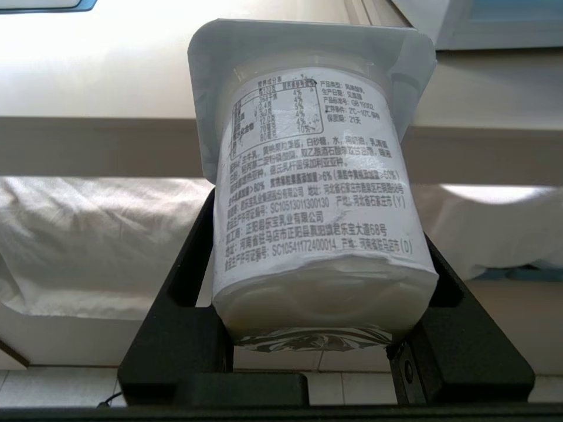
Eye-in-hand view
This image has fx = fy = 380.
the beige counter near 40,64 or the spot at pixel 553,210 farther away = the spot at pixel 553,210
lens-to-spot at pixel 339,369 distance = 1077 mm
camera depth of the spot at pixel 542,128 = 436 mm
